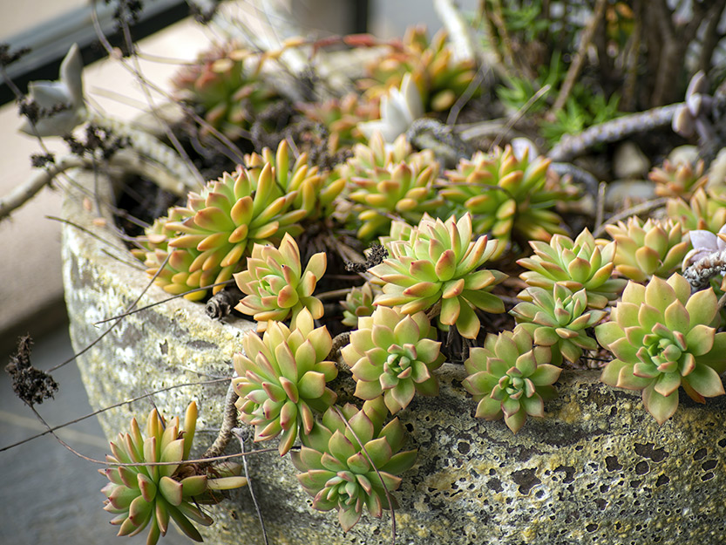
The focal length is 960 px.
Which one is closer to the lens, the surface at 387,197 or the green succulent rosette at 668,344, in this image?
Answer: That's the green succulent rosette at 668,344.
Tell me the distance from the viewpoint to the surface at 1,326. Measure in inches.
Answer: I'd estimate 37.0 inches.
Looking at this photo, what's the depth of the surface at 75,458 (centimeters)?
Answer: The camera is 82.5 centimeters from the surface at 75,458.
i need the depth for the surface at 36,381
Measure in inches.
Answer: 20.2 inches or so.
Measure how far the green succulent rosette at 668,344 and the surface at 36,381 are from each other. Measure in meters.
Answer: Close to 0.330 meters.
